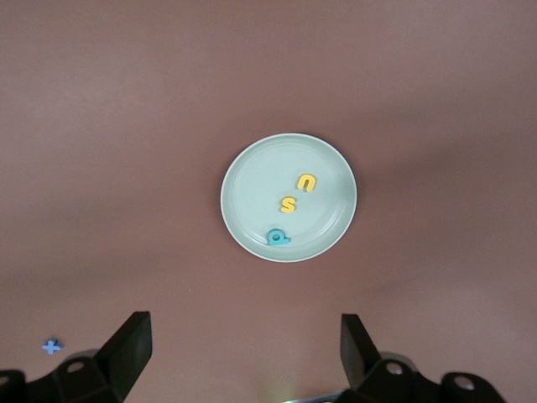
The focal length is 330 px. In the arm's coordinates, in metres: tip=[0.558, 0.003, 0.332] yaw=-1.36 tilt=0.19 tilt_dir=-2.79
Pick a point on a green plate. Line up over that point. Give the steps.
Green plate: pixel (262, 186)
Spot straight below the gripper: (254, 175)
Gap right in the image ≈ 0.011 m
Gap up in the image ≈ -0.019 m
Image right, in the arm's axes = (cos(yaw), sin(yaw)) = (cos(-1.36), sin(-1.36)) = (0.209, -0.978)
Image up, in the arm's axes = (-sin(yaw), cos(yaw)) = (0.978, 0.209)
Move = gap right × image right + gap up × image up = 0.011 × (0.209, -0.978) + (-0.019) × (0.978, 0.209) = (-0.016, -0.015) m
Target = tip + move = (0.558, 0.003) + (-0.016, -0.015) = (0.542, -0.012) m
Distance to move = √((-0.016)² + (-0.015)²) = 0.022 m
Already lined up (within 0.02 m)? 0.022 ≥ 0.02, so no
